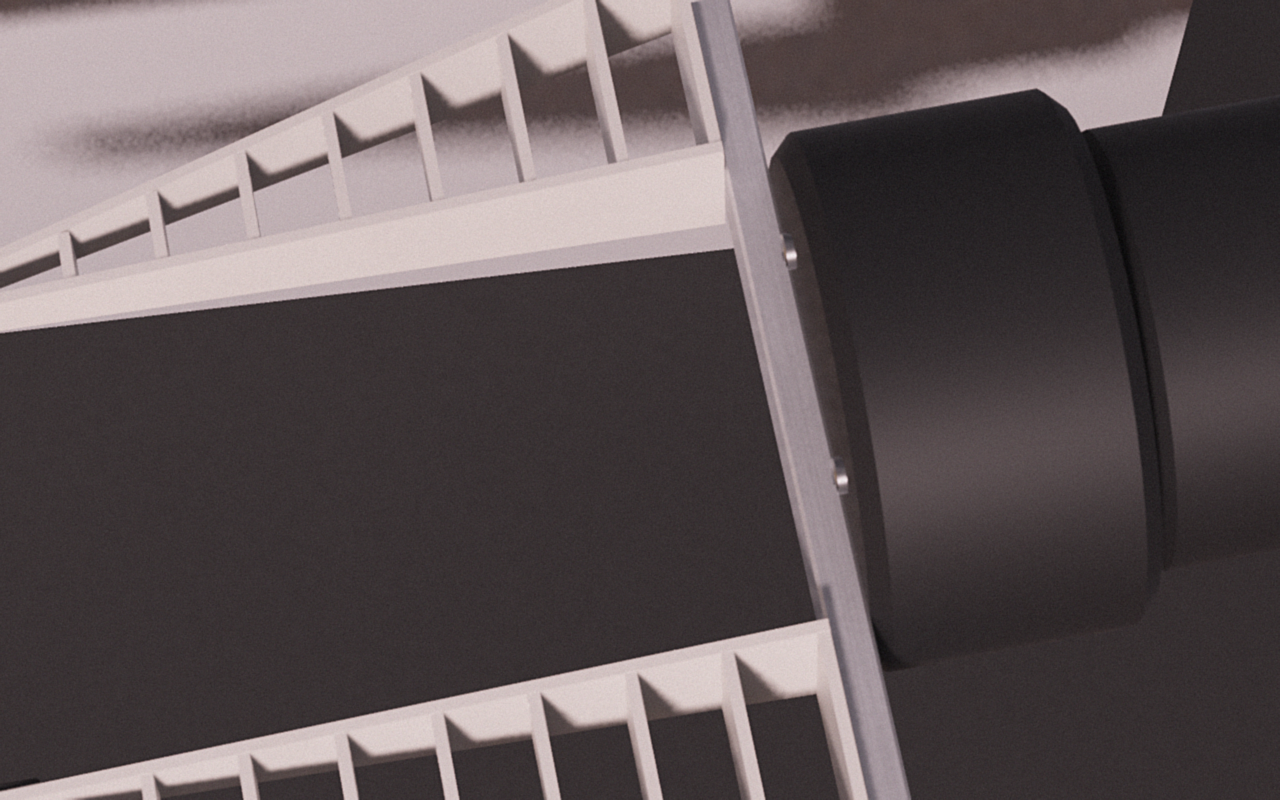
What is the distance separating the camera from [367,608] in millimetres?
868

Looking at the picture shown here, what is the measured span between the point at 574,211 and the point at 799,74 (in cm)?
14.6

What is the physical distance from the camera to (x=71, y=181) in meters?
0.824

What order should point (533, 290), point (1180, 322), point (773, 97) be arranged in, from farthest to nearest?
point (533, 290), point (773, 97), point (1180, 322)

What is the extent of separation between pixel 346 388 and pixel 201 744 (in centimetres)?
7.1

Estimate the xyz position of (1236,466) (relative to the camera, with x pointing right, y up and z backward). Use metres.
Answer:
(0.079, -0.009, -0.647)

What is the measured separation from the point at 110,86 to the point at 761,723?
16.7cm

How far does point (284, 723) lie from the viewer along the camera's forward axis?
861 millimetres

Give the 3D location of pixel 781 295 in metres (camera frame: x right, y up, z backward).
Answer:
(0.019, 0.014, -0.670)

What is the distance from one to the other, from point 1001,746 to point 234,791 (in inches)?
5.29

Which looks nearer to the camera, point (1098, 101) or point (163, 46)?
point (163, 46)

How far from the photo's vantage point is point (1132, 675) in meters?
0.865

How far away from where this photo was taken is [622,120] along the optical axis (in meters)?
0.830

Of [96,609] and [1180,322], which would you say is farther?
[96,609]

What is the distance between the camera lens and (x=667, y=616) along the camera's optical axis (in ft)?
2.848

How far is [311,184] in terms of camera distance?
2.752 feet

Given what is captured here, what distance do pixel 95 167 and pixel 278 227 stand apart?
4.6cm

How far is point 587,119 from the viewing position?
0.827m

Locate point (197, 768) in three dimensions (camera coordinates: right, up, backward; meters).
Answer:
(-0.058, -0.048, -0.645)

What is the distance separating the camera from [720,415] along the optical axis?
88.1 centimetres

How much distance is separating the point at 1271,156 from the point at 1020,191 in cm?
3.6

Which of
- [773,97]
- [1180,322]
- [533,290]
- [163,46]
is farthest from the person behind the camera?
[533,290]
